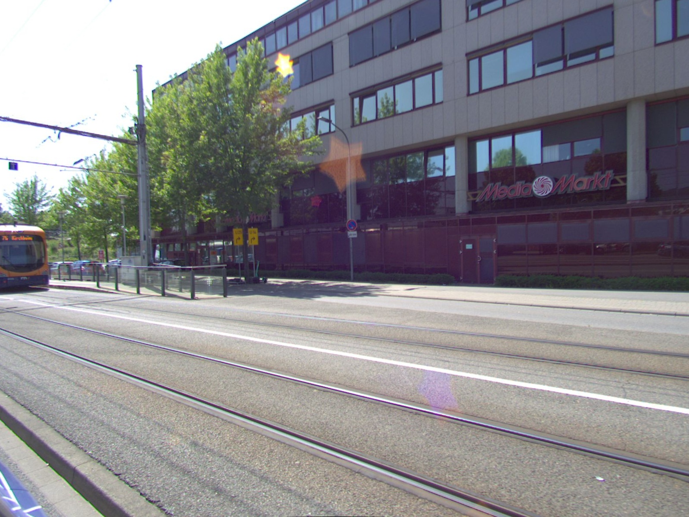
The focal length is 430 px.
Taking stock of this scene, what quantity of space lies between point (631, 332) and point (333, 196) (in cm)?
2367

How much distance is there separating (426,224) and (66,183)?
101 ft

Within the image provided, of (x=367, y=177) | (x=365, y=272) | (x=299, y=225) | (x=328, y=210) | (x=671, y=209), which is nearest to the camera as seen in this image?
(x=671, y=209)

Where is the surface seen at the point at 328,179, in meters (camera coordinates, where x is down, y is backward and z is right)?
(-5.19, -29.07, -1.09)

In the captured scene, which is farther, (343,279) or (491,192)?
(343,279)

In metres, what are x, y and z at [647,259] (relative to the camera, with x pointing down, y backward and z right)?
(0.03, -16.08, 11.22)

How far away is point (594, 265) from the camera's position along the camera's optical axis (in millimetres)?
17116

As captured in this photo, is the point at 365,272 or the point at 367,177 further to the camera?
the point at 367,177

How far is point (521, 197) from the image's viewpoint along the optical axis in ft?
68.1

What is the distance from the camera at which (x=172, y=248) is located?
3774 cm

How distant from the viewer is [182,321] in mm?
9344

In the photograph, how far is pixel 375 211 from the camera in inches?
1048

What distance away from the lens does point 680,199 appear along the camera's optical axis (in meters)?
16.9

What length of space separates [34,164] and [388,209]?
688 inches

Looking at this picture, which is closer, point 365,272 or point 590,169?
point 590,169

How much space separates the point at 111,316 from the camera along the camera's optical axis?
1046 centimetres

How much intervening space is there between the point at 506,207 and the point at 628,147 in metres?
5.55

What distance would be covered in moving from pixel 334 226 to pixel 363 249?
10.5ft

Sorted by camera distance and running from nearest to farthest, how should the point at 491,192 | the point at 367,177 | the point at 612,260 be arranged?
the point at 612,260, the point at 491,192, the point at 367,177

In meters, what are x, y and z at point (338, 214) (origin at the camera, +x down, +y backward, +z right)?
(-2.84, -28.70, -0.41)

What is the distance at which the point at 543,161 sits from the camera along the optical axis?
20319 mm

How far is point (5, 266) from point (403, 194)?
21.3 meters

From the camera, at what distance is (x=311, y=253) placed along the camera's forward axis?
2706 cm
